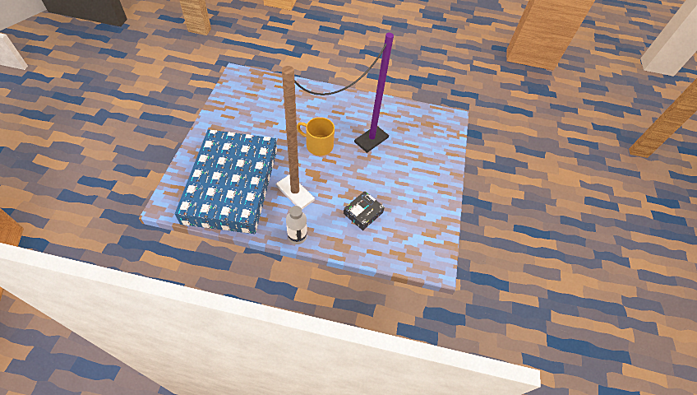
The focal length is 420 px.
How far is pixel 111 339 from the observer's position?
3.033 feet

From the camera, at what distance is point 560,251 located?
2.114 meters

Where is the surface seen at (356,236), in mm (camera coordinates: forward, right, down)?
(1108, 20, 102)

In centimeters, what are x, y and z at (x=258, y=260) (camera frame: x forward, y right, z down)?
(197.2, -41.9, 29.3)

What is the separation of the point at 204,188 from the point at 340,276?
100.6 cm

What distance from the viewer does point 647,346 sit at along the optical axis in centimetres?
187.9

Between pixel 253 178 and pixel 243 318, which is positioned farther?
pixel 253 178

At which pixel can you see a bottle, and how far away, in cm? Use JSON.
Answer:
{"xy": [296, 225], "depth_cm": 101.0}

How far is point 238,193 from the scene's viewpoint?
1090 millimetres

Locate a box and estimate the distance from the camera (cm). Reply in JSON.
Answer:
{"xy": [363, 210], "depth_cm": 111.9}

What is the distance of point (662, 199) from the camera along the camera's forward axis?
2.343 meters

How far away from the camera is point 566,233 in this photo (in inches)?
85.66

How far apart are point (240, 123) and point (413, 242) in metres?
0.633

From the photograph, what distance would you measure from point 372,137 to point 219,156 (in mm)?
447

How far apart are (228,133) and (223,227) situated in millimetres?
284

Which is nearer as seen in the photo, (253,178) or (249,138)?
(253,178)

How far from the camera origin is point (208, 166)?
113.1 cm

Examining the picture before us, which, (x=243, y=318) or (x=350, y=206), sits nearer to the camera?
(x=243, y=318)

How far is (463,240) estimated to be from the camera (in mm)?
2108

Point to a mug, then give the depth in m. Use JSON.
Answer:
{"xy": [318, 130], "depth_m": 1.271}
